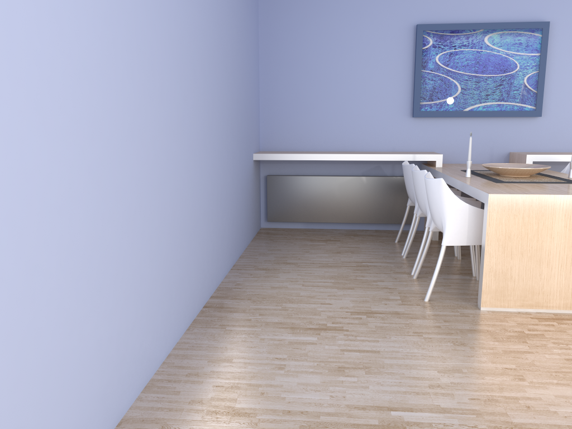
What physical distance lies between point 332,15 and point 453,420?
420 centimetres

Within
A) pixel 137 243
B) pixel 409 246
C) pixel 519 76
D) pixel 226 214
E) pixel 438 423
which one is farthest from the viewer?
pixel 519 76

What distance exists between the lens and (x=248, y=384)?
2.17 m

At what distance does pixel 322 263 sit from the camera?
405 centimetres

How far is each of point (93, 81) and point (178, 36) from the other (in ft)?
3.28

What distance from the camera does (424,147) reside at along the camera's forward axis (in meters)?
5.16

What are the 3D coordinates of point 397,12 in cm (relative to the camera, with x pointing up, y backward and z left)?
(202, -495, -111)

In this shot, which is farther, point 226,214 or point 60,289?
point 226,214

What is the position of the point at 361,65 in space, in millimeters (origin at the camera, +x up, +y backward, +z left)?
(1526, -5078, -776)

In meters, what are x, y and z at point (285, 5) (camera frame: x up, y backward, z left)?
(2.13, -5.05, 0.00)

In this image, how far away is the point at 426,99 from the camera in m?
5.01

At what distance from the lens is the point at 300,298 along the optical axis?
128 inches

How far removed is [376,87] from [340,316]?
9.68ft

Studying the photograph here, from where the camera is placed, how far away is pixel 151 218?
86.3 inches

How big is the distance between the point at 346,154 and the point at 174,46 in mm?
2609

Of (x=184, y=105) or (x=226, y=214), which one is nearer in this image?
(x=184, y=105)

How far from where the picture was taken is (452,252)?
174 inches

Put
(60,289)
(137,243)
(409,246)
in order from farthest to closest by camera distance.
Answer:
1. (409,246)
2. (137,243)
3. (60,289)

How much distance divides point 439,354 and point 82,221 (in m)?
1.78

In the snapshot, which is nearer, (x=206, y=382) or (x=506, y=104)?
(x=206, y=382)

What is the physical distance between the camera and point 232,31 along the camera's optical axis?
12.5 ft

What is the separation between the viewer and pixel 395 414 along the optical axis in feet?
6.37

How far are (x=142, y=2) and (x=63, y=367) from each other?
146 cm
